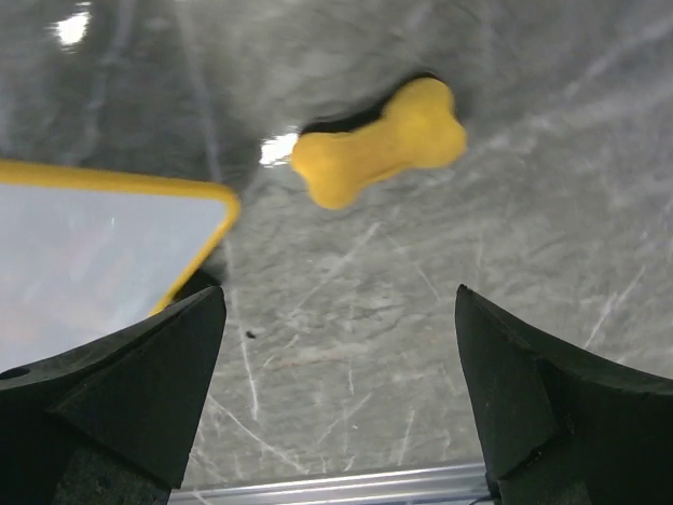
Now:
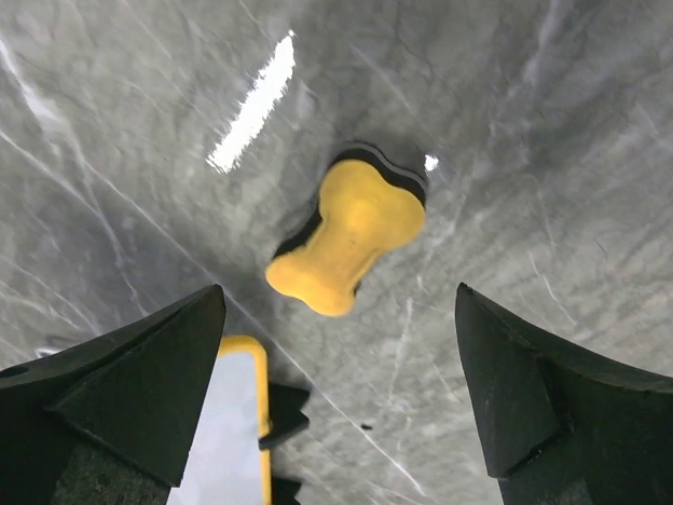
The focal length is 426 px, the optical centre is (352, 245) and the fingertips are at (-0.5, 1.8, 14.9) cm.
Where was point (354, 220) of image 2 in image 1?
[406, 131]
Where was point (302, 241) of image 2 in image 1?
[346, 129]
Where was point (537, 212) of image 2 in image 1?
[510, 191]
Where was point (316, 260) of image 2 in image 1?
[349, 150]
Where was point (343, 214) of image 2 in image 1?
[400, 121]
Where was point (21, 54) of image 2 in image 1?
out of view
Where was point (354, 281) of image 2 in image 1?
[366, 183]
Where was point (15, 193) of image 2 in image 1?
out of view
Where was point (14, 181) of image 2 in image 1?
out of view
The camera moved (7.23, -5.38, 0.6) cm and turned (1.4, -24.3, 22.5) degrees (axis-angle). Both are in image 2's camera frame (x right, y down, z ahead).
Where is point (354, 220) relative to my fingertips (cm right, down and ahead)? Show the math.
Same point in image 1: (406, 131)
Lens distortion: small
Without the rotation = (406, 131) rotated by (-1.4, 24.3, -22.5) degrees = (550, 76)
Parallax in x = 550 − 354 = 196 px
Pixels from centre = 550 − 352 = 198 px
Depth = (focal length × move right − pixels from centre × move ahead) ÷ parallax = (426 × 7.23 − 198 × 0.6) ÷ 196 = (3079.98 − 118.8) ÷ 196 = 2961.18 ÷ 196 = 15.1 cm
Right of the camera = (x − centre x) × depth ÷ focal length = (354 − 352) × 15.1 ÷ 426 = 0.1 cm
Down from the camera = (y − centre y) × depth ÷ focal length = (220 − 245) × 15.1 ÷ 426 = -0.9 cm
Offset = (right, down, depth) − fingertips = (0.1, -0.9, 15.1) − (-0.5, 1.8, 14.9) = (0.6, -2.7, 0.2) cm
Is that point where the fingertips would close? no
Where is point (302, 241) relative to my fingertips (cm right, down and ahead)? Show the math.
Same point in image 1: (346, 129)
Lens distortion: small
Without the rotation = (346, 129) rotated by (-1.4, 24.3, -22.5) degrees = (484, 108)
Parallax in x = 484 − 302 = 182 px
Pixels from centre = 484 − 352 = 132 px
Depth = (focal length × move right − pixels from centre × move ahead) ÷ parallax = (426 × 7.23 − 132 × 0.6) ÷ 182 = (3079.98 − 79.2) ÷ 182 = 3000.78 ÷ 182 = 16.5 cm
Right of the camera = (x − centre x) × depth ÷ focal length = (302 − 352) × 16.5 ÷ 426 = -1.9 cm
Down from the camera = (y − centre y) × depth ÷ focal length = (241 − 245) × 16.5 ÷ 426 = -0.2 cm
Offset = (right, down, depth) − fingertips = (-1.9, -0.2, 16.5) − (-0.5, 1.8, 14.9) = (-1.4, -2.0, 1.6) cm
Is that point where the fingertips would close? no
